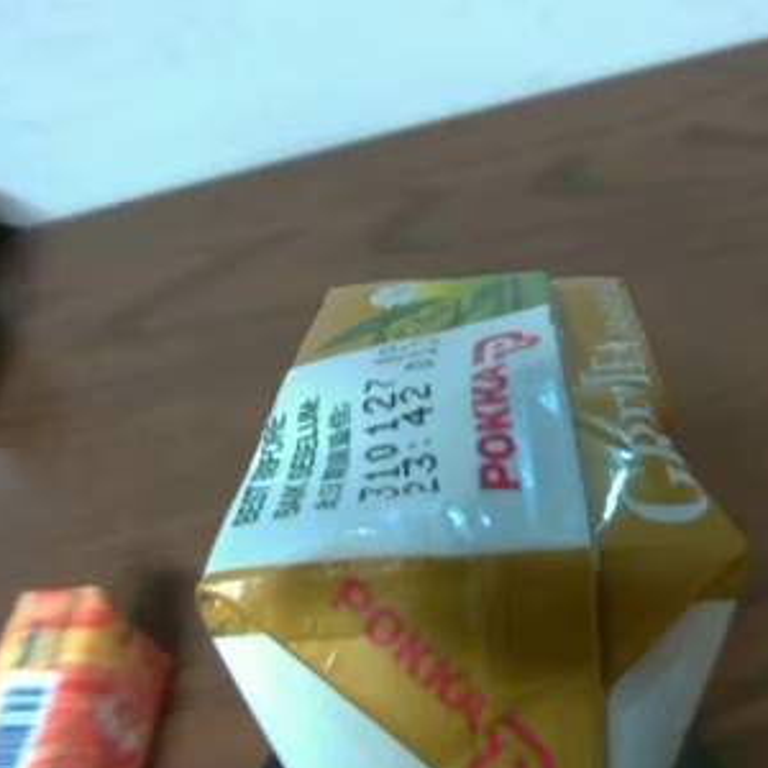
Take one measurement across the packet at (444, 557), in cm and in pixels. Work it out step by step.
Real size: about 3.7 cm
Endpoints: (246, 479), (710, 663)
Size in pixels = sqrt((710 - 246)^2 + (663 - 479)^2) = 499 px
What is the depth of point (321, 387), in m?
0.075
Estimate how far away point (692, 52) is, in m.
0.472
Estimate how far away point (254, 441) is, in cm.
33.4
